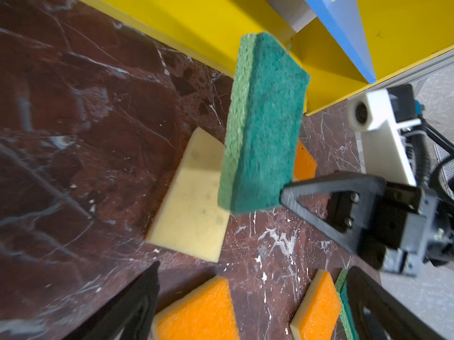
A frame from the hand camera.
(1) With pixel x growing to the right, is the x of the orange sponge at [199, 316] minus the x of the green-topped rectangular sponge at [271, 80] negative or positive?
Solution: negative
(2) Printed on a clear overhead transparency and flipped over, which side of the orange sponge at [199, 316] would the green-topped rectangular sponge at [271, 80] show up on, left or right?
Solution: left
